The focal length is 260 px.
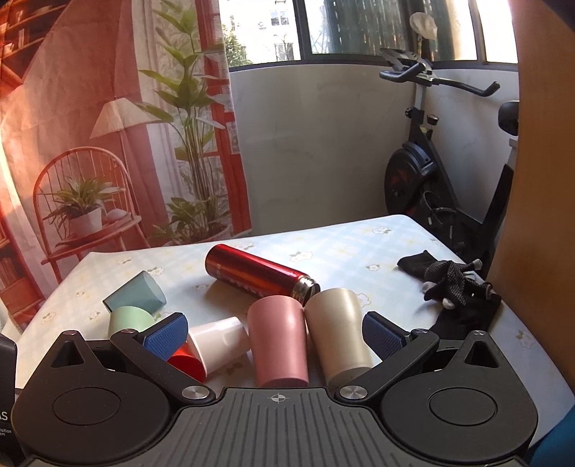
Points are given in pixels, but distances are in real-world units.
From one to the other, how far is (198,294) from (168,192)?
70.5cm

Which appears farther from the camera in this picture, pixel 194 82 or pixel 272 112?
pixel 272 112

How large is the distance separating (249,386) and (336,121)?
1.40 m

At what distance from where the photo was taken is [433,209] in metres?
0.73

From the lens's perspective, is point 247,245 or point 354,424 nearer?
point 354,424

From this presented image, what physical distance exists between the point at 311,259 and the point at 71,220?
0.89m

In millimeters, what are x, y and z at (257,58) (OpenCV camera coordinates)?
(-116, -1087, 1220)

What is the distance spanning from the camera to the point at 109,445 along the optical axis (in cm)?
3.4

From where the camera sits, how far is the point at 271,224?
5.281 feet

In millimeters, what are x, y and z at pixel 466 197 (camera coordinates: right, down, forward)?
(910, -265, 1042)

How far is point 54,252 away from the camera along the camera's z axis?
76.5cm

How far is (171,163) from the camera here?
96.5 cm

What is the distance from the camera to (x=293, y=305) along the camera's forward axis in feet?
1.02

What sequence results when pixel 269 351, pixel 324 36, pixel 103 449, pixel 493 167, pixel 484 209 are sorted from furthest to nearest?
pixel 324 36
pixel 484 209
pixel 493 167
pixel 269 351
pixel 103 449

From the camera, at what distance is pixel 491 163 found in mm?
823

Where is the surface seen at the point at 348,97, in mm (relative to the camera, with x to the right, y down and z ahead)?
(385, -842, 1256)

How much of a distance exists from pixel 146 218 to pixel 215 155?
389 millimetres

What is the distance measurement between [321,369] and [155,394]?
0.860ft

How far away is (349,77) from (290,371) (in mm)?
1479

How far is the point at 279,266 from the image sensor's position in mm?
393

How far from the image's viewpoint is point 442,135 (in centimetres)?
112.9

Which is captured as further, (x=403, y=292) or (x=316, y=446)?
(x=403, y=292)

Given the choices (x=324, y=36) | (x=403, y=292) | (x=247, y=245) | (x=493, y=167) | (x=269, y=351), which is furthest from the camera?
(x=324, y=36)
